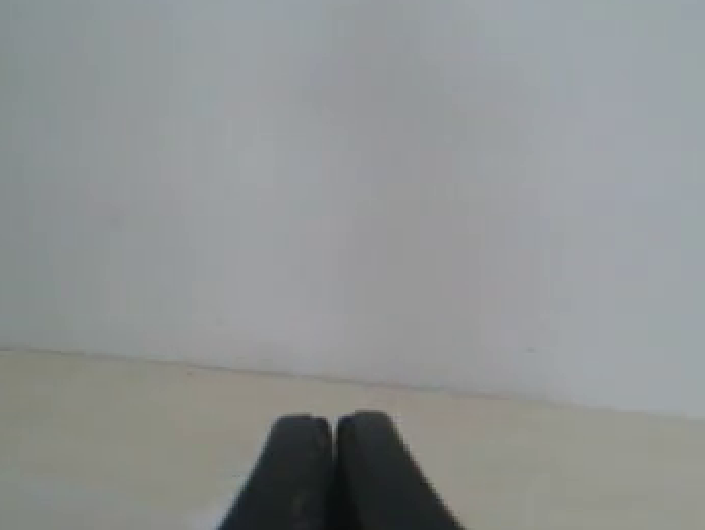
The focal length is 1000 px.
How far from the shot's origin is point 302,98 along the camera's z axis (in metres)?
0.677

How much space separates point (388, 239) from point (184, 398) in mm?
202

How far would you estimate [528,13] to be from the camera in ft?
1.990

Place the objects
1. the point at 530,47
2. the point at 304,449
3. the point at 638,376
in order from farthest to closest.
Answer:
the point at 638,376 > the point at 530,47 > the point at 304,449

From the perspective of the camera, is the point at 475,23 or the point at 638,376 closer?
the point at 475,23

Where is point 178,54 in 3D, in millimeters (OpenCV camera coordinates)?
(-121, -147, 688)

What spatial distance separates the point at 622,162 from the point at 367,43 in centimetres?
17.8

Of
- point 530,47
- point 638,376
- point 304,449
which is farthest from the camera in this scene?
point 638,376

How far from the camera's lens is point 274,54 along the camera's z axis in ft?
2.188

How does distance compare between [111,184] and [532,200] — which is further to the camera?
[111,184]

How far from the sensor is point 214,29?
26.42 inches

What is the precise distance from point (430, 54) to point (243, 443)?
0.296 m

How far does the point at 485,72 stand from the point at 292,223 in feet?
0.604

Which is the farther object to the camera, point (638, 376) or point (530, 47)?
point (638, 376)

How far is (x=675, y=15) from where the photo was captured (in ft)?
1.914

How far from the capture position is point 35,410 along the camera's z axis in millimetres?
766

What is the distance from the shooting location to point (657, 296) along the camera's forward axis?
0.671 m

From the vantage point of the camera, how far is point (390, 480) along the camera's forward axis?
9.9 cm

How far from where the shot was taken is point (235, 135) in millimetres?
706

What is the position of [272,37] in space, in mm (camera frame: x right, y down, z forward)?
(-54, -152, 662)

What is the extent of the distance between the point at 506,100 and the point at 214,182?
0.733ft

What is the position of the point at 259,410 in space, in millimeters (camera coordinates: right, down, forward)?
(-68, 107, 742)

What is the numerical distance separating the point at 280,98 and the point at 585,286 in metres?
0.242
